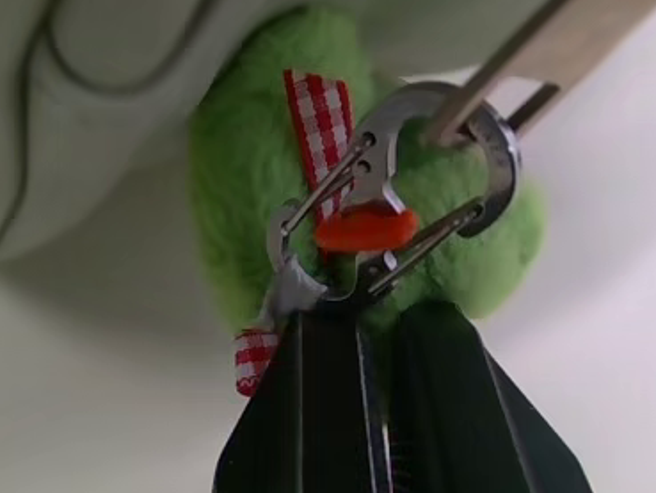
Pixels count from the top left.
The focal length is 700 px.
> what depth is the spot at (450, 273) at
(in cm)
About 9cm from the camera.
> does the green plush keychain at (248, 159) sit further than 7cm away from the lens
Yes.
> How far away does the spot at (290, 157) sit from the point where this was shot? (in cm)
Maybe 9cm.
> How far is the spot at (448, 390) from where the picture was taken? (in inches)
It's roughly 3in from the lens.
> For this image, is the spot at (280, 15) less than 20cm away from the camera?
Yes.
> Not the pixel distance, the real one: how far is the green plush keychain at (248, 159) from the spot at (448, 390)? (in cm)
About 4cm, straight-line.
